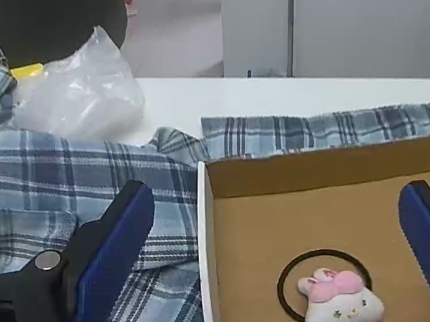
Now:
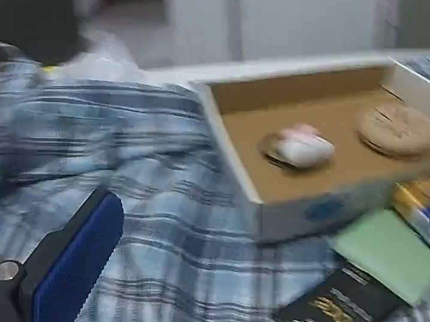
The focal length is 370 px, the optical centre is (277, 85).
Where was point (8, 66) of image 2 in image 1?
out of view
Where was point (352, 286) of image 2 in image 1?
out of view
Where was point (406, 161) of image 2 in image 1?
out of view
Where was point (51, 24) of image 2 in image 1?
out of view
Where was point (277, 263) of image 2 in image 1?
out of view
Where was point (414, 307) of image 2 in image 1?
out of view
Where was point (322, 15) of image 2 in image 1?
out of view
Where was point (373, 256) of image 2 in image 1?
out of view
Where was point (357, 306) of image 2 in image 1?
out of view
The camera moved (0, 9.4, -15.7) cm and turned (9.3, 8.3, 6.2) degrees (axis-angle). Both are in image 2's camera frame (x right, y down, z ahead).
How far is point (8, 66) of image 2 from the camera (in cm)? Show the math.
In image 1: out of view, so can't triangulate
Estimated depth ≈ 39.7 cm
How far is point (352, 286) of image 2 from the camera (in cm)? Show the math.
In image 1: out of view, so can't triangulate
Estimated depth ≈ 18.6 cm
